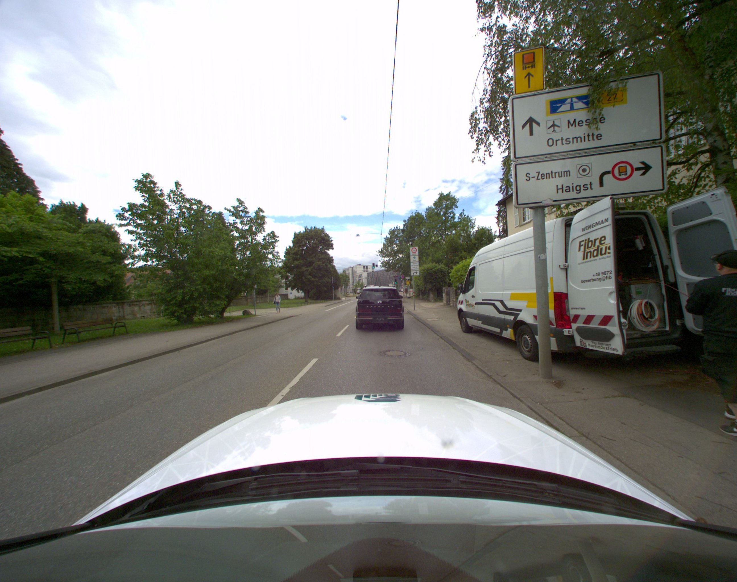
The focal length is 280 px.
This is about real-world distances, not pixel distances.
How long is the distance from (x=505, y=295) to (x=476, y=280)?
1548 millimetres

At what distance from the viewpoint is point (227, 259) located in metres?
15.1

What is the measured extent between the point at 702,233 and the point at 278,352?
7.99m

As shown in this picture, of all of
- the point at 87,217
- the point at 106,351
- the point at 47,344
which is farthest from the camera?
the point at 87,217

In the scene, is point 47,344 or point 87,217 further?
point 87,217

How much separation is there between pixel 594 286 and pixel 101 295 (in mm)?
23330

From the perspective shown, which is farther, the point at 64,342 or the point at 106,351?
the point at 64,342

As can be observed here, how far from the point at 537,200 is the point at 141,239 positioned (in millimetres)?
16419

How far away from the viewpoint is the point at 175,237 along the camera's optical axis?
45.2 feet

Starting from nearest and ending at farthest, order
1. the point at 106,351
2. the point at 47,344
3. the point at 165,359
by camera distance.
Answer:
the point at 165,359, the point at 106,351, the point at 47,344

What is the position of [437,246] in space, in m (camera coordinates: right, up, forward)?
(9.24, 6.10, 40.07)

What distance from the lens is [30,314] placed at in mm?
13148

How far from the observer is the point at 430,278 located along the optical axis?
2742 cm

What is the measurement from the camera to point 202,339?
1039cm

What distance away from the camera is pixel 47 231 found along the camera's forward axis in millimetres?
10848

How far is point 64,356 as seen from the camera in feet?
25.4

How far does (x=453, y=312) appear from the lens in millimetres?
15528

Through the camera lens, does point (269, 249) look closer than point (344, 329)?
No

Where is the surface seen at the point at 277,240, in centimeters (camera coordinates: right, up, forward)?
(-596, 296, 1705)

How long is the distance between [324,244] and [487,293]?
36.4m

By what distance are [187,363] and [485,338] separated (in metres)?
7.71

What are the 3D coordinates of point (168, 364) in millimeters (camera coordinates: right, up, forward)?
(-4970, -1799, 6690)

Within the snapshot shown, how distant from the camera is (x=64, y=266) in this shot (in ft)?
40.6
